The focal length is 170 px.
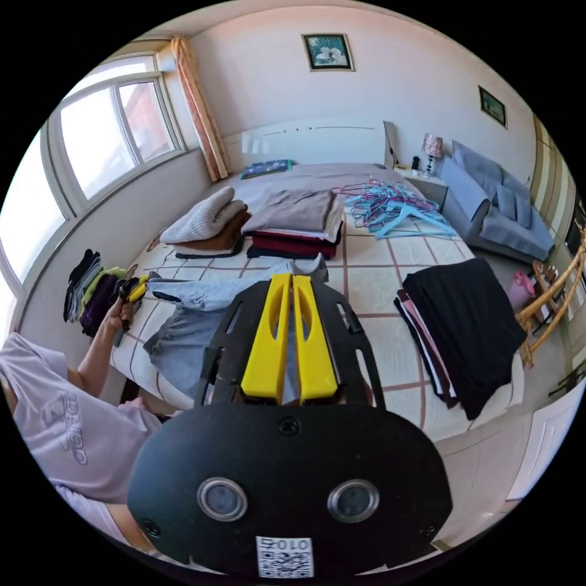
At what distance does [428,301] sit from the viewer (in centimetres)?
27.7

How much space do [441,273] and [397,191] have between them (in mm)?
608

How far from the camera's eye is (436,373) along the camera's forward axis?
0.257 meters

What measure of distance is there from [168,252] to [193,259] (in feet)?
0.908

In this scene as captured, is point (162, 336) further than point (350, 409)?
Yes

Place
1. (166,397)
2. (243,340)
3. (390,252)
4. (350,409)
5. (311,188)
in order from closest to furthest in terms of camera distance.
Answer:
(350,409) → (243,340) → (166,397) → (390,252) → (311,188)

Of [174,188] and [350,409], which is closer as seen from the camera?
[350,409]

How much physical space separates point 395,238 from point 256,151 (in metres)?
1.724

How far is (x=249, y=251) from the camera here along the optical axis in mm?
601

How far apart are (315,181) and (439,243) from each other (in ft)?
2.934

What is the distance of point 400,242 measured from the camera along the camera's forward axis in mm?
535

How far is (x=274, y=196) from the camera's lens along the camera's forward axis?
568 mm

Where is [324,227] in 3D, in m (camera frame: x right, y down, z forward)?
(0.088, -0.197, 0.432)

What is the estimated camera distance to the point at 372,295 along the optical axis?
0.432 m

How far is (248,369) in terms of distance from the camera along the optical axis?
6.6 centimetres

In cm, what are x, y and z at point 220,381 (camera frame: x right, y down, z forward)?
(-2.9, 3.3, 6.0)

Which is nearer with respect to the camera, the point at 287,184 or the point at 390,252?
the point at 390,252

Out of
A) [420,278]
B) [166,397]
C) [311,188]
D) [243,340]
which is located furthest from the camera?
[311,188]

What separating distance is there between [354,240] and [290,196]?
0.916 feet

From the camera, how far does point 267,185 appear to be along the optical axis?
112.1cm

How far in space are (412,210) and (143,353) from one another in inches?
46.79

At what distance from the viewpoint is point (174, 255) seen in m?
0.751

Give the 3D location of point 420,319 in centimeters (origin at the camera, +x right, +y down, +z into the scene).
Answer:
(28.2, 4.2, 30.9)
